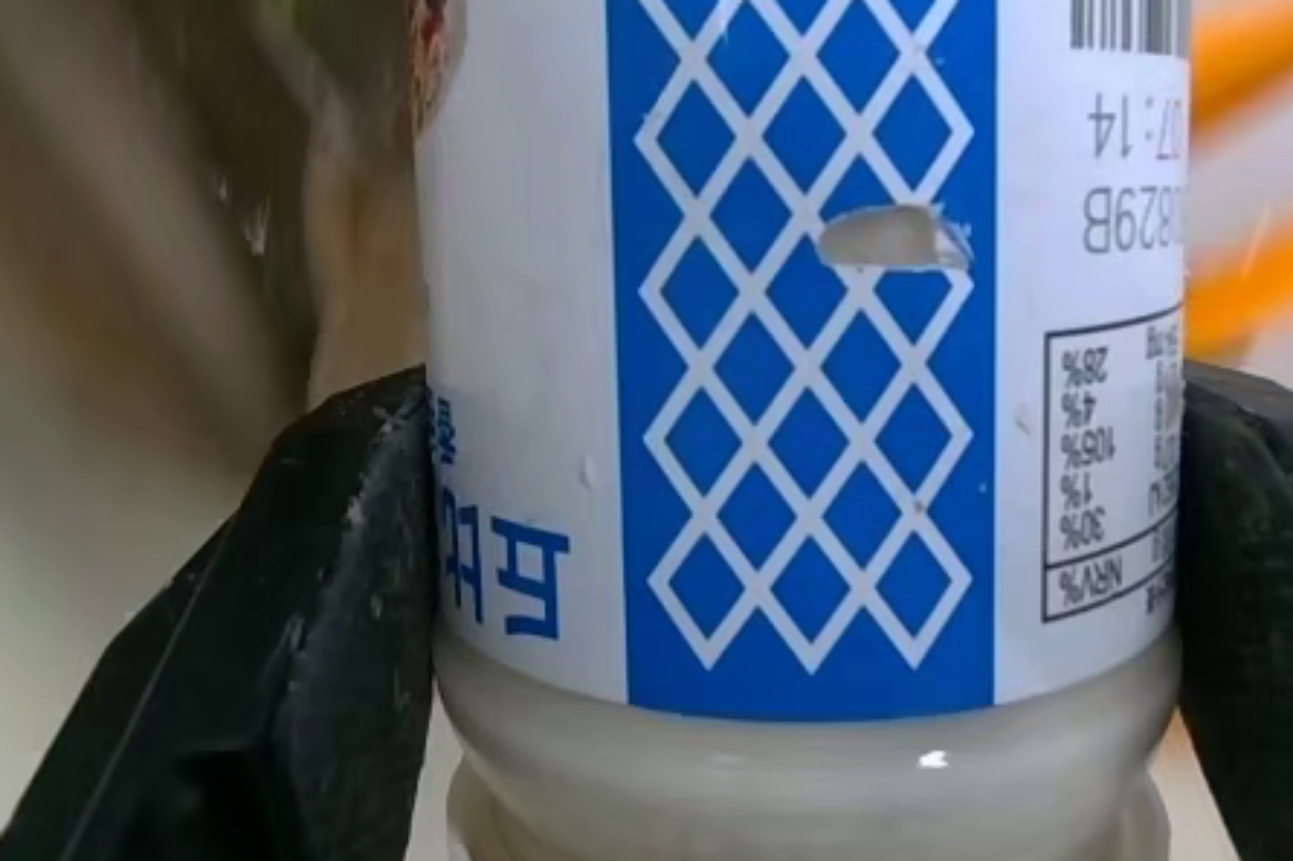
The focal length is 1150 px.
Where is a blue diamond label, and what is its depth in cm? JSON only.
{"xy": [801, 143], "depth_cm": 6.5}
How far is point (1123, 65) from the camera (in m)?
0.070
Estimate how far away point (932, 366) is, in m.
0.066
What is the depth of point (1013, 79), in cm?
6.6
